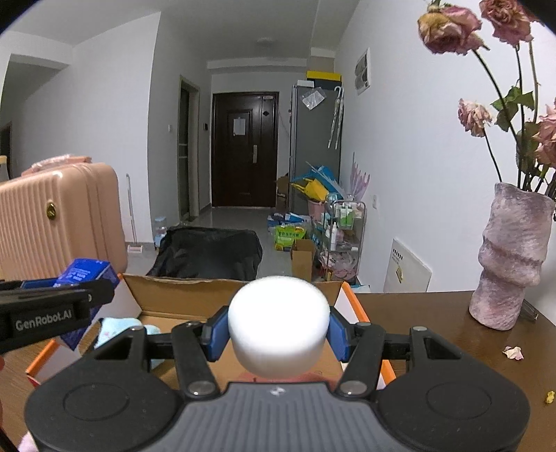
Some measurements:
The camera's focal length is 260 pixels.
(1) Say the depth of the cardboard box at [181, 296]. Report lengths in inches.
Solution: 13.7
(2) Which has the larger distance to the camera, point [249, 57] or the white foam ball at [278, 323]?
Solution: point [249, 57]
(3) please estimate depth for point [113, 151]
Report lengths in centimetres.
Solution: 219.2
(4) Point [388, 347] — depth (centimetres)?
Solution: 8.9
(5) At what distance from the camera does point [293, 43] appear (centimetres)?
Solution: 286.8
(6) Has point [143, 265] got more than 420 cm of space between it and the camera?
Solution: No
